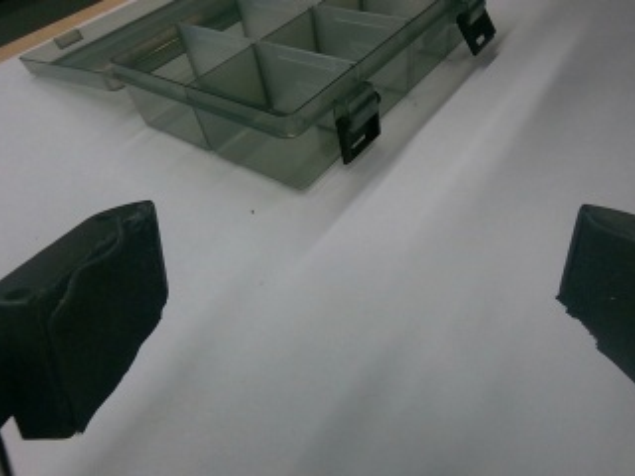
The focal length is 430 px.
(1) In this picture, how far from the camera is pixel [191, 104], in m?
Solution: 0.202
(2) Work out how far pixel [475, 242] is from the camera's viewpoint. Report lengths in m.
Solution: 0.170
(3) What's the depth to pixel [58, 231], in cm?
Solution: 20.8
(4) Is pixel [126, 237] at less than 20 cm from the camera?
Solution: yep
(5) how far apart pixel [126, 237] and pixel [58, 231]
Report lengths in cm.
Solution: 15.6
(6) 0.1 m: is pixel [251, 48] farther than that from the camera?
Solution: yep
